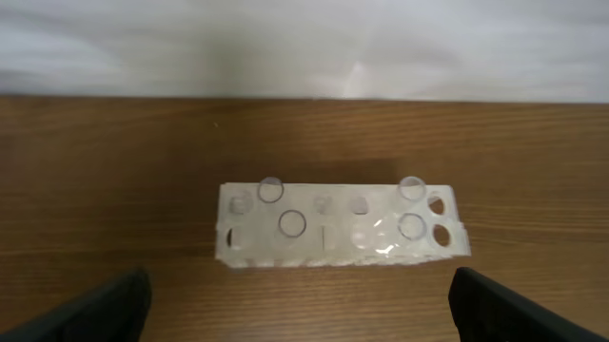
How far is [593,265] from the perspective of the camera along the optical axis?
320 millimetres

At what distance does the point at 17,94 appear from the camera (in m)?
0.33

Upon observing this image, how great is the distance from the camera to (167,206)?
0.989 ft

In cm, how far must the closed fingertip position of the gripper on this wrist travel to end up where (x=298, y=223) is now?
12.1

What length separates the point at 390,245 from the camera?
0.22m

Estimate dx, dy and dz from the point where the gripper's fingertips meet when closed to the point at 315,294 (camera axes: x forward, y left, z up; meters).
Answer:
(0.189, -0.016, -0.078)

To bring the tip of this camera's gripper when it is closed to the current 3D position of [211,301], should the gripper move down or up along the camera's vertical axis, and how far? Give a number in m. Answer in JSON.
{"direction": "down", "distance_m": 0.081}

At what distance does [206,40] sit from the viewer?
0.28 metres

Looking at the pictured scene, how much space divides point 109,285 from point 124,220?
0.792 feet

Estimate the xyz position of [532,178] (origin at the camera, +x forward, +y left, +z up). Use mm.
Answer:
(353, -271, -7)

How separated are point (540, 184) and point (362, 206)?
0.27 m

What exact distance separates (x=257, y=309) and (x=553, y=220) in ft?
1.08

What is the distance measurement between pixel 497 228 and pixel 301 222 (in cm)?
23.7

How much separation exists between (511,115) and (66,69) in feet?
1.68

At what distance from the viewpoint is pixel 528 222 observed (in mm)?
332

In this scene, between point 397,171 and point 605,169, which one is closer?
point 397,171

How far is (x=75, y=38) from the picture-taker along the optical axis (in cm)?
27.6

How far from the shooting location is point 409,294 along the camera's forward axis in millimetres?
293

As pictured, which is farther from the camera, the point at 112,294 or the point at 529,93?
the point at 529,93

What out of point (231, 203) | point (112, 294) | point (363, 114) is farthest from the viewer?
point (363, 114)

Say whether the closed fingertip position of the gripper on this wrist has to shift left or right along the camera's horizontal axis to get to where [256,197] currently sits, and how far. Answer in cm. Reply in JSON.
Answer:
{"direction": "left", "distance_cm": 3.0}

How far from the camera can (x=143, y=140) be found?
32.6 centimetres

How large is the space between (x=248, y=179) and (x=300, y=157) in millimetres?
60

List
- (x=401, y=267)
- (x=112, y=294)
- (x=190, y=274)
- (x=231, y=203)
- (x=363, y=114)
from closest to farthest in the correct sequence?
(x=112, y=294) → (x=231, y=203) → (x=190, y=274) → (x=401, y=267) → (x=363, y=114)

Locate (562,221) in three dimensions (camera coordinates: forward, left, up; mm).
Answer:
(336, -291, -55)

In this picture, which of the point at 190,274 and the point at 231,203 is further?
the point at 190,274

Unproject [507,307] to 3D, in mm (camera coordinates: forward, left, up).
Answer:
(71, -49, -32)
